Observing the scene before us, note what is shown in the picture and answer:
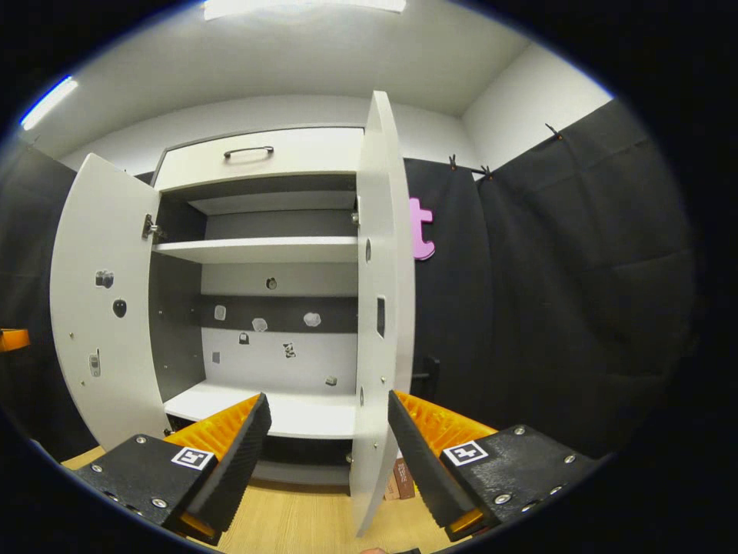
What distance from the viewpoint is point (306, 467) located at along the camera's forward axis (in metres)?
0.477

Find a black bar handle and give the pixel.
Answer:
(427, 373)

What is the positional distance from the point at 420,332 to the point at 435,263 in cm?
32.6

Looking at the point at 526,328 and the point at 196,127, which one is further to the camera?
the point at 196,127

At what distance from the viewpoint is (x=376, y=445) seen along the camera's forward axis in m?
0.208

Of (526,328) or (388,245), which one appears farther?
(526,328)

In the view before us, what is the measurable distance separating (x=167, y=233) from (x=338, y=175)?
0.451 metres

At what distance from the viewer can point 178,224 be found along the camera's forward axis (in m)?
0.497

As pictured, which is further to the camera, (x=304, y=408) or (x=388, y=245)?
(x=304, y=408)

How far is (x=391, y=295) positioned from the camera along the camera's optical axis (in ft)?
0.677

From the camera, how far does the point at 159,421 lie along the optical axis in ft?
1.042

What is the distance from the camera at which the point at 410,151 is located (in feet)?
5.723

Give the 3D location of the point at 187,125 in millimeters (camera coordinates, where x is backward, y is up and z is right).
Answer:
(-1300, 1581, -1500)

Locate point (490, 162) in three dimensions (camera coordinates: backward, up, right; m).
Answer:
(-1.656, 1.057, 1.062)

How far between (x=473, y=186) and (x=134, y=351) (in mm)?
1488

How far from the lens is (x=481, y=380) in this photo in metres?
0.962

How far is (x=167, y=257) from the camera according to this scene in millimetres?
460

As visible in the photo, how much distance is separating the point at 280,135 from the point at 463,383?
1.215m
